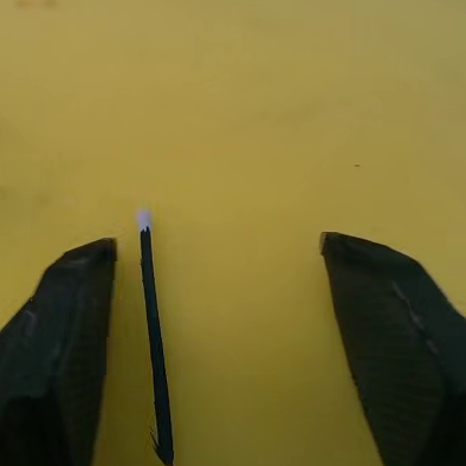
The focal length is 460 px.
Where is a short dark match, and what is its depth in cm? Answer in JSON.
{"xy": [153, 347], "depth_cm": 9.3}
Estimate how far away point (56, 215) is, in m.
0.115
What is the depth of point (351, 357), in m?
0.088
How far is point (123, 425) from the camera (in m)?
0.082
